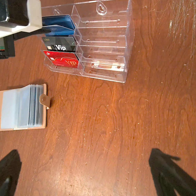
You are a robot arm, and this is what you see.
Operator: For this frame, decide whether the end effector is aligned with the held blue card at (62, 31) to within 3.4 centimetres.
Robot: No.
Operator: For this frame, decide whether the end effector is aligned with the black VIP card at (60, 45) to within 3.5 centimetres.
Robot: No.
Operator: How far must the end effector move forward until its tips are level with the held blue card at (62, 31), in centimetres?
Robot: 20.6 centimetres in the pointing direction.
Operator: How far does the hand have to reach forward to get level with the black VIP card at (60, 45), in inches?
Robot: Looks like 8.5 inches.
